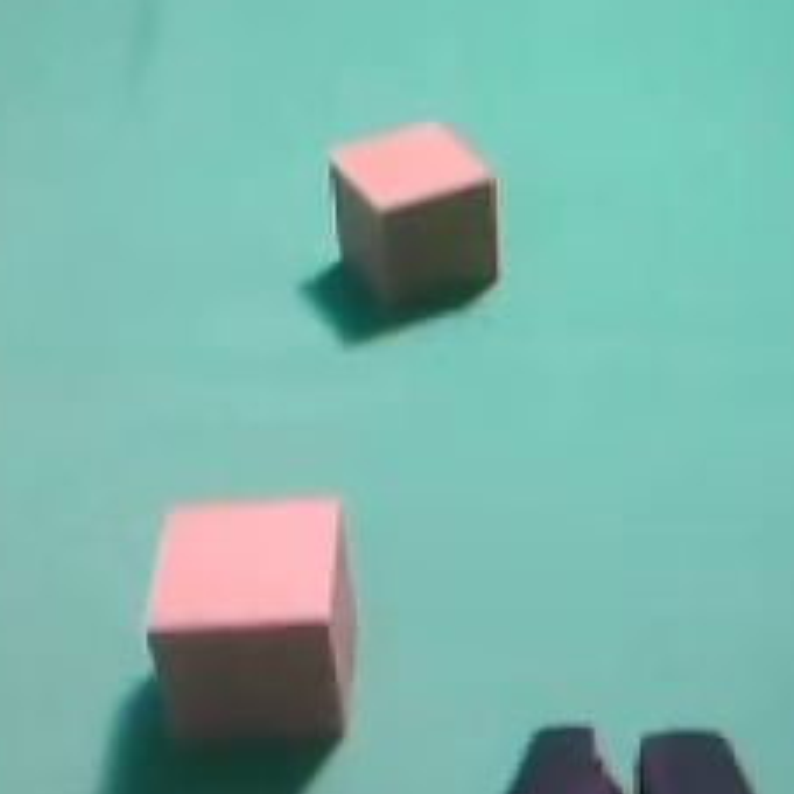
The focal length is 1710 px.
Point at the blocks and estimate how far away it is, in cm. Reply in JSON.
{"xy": [246, 606], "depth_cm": 27.6}
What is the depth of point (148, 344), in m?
0.389
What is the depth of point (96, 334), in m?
0.393
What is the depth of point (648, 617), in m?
0.317
